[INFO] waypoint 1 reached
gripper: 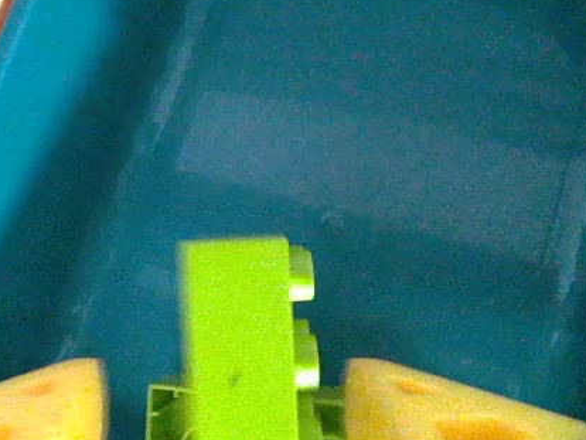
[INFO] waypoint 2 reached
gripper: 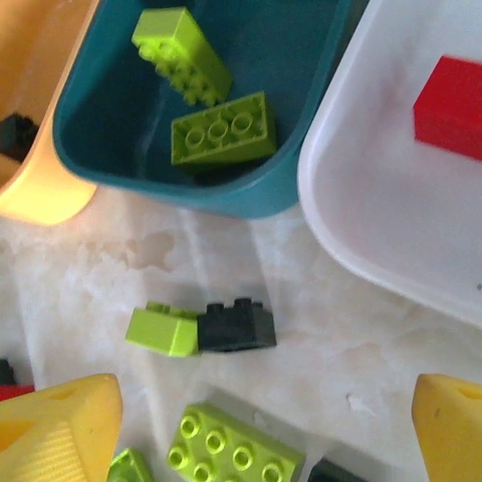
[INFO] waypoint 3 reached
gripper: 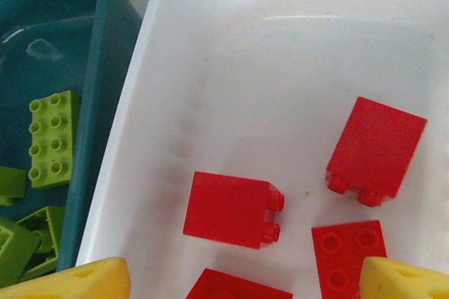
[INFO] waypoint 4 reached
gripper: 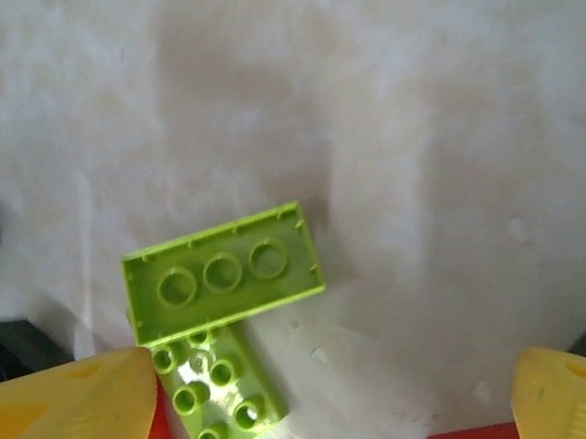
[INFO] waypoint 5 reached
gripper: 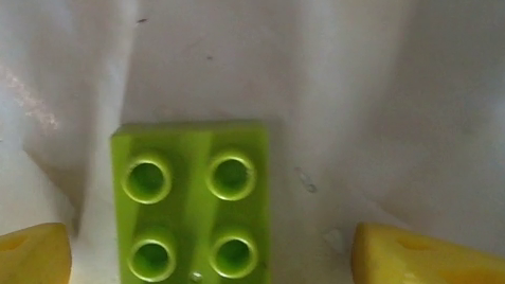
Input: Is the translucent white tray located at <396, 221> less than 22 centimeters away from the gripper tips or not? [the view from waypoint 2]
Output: Yes
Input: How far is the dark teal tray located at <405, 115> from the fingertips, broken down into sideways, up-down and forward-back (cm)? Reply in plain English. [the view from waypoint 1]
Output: Estimate: 5.6 centimeters to the right, 1.6 centimeters up and 9.2 centimeters forward.
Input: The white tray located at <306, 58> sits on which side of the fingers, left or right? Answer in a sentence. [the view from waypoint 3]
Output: I'm going with right.
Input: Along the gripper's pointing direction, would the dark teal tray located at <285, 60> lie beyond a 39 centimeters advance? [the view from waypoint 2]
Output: No
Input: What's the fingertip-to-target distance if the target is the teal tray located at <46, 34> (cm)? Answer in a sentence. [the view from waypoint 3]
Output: The fingertips are 24.9 centimeters from the teal tray located at <46, 34>.
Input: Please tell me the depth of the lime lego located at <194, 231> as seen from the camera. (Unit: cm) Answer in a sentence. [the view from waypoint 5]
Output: It's about 8.2 centimeters away.
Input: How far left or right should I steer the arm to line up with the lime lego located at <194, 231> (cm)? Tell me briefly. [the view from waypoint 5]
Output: Roughly 0.4 centimeters to the left.
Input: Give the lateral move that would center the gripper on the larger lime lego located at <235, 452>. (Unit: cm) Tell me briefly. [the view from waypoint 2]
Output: 1.4 centimeters to the left, approximately.
